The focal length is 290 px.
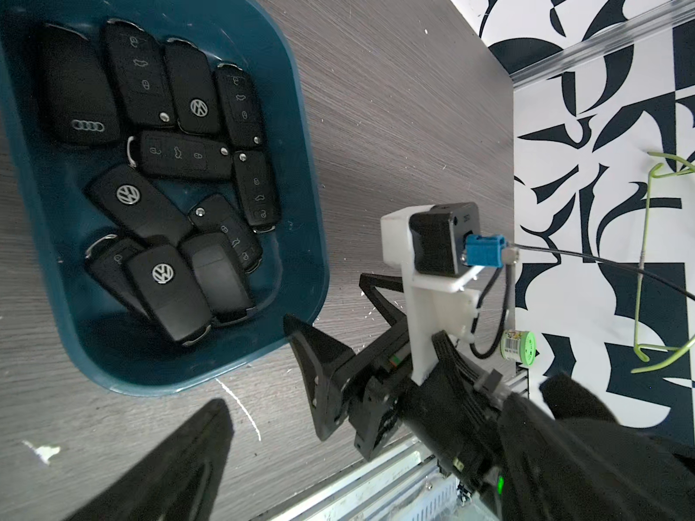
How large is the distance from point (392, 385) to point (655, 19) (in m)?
0.901

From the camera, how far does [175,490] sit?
3.06 inches

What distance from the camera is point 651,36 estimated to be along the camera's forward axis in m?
0.570

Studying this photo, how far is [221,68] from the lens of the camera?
24.5 centimetres

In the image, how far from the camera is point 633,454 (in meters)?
0.081

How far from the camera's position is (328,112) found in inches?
13.43

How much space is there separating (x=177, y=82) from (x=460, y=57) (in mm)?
556

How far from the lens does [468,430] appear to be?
0.154 meters

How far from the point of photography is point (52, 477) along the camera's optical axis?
196 mm

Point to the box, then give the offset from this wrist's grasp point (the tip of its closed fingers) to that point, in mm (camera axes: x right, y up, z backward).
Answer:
(69, 209), offset (-177, 78, -93)

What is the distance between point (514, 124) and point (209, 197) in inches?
32.88

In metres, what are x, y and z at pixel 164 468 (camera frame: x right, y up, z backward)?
(-0.043, -0.046, -0.073)

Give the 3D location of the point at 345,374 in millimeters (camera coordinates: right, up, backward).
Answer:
(0, -57, -159)

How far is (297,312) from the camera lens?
0.252m

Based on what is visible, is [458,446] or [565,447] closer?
[565,447]

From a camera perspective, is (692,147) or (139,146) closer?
(139,146)

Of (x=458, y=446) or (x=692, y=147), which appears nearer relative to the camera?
(x=458, y=446)

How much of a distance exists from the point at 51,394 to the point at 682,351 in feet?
2.810
